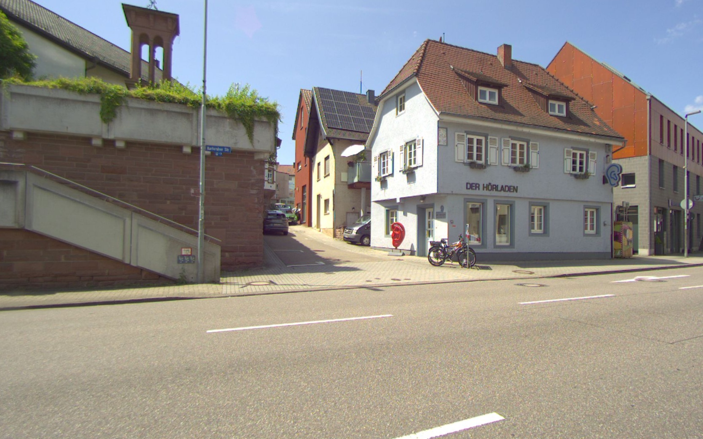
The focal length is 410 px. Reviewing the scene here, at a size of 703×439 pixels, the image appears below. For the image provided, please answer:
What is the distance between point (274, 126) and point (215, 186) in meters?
2.96

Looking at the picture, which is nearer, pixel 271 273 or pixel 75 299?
pixel 75 299

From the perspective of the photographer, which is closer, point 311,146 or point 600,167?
point 600,167

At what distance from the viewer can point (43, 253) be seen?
391 inches

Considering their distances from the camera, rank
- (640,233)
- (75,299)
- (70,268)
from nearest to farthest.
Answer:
(75,299), (70,268), (640,233)

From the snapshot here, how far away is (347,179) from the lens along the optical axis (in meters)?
28.7

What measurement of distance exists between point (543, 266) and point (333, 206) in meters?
15.6

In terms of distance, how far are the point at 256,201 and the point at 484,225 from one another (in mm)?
9695

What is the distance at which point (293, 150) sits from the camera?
43.7 m

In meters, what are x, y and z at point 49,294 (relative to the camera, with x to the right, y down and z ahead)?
(-6.63, 1.58, 9.11)

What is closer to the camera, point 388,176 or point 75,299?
point 75,299

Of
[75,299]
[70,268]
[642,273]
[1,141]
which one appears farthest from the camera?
[642,273]

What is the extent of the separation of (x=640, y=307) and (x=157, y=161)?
13330 millimetres

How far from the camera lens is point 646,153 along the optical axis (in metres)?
25.7

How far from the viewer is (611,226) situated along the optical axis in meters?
22.2

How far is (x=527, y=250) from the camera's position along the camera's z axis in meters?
18.7

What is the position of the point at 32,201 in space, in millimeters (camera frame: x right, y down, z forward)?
(-7472, -397, 9731)

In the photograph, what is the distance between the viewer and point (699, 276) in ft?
42.9

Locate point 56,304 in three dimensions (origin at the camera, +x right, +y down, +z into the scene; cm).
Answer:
(-589, 163, 829)

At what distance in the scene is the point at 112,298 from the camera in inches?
343

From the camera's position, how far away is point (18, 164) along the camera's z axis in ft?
39.2

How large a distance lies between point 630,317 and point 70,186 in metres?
14.4

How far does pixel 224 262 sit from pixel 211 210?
176cm
